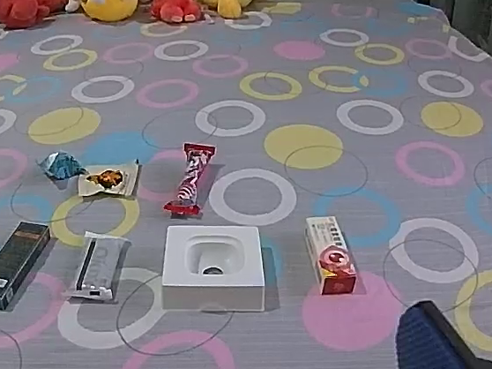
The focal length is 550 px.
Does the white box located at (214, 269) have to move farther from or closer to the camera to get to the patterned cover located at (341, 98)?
Farther.
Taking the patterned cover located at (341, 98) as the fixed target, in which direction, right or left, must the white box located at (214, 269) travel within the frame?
Right.
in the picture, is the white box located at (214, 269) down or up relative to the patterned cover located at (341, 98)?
Down.
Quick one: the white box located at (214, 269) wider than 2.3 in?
Yes.
